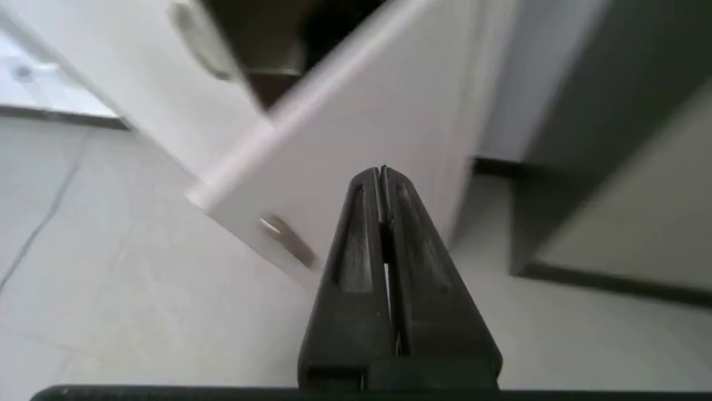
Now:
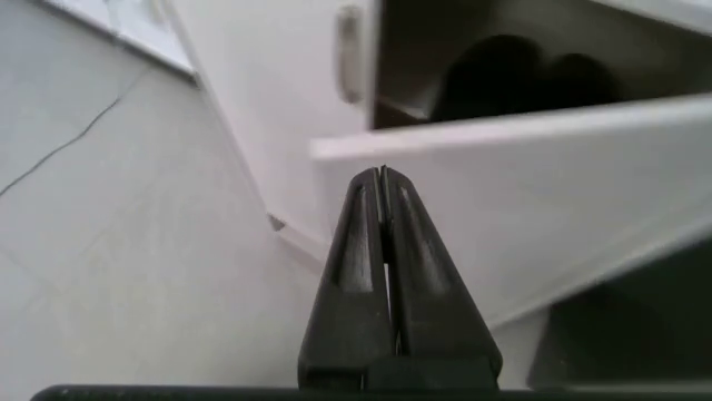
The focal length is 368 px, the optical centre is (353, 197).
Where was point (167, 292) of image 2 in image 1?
[177, 318]
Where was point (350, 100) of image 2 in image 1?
[223, 78]
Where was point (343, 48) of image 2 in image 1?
[189, 37]
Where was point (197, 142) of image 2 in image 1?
[157, 178]
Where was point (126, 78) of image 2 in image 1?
[74, 146]
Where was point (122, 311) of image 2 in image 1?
[144, 348]
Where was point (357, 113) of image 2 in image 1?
[237, 88]
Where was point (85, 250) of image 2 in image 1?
[92, 309]
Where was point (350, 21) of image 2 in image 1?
[183, 14]
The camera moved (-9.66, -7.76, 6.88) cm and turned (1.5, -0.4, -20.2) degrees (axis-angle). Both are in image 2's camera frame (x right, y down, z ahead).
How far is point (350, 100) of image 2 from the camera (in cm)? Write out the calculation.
Same point in image 1: (223, 78)
Lens distortion: small
Without the rotation = (223, 78) rotated by (-1.5, 0.4, 20.2) degrees = (274, 52)
Shift in x = 274 - 350 = -76 px
Pixels from centre = 274 - 353 = -79 px
Depth = (focal length × move right - pixels from centre × move ahead) / shift = (368 × (-9.66) - (-79) × 6.88) / (-76) = (-3554.88 - (-543.52)) / (-76) = -3011.36 / (-76) = 39.6 cm
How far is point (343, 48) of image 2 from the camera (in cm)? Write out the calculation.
Same point in image 1: (189, 37)
Lens distortion: small
Without the rotation = (189, 37) rotated by (-1.5, 0.4, 20.2) degrees = (257, 3)
Shift in x = 257 - 343 = -86 px
Pixels from centre = 257 - 353 = -96 px
Depth = (focal length × move right - pixels from centre × move ahead) / shift = (368 × (-9.66) - (-96) × 6.88) / (-86) = (-3554.88 - (-660.48)) / (-86) = -2894.4 / (-86) = 33.7 cm
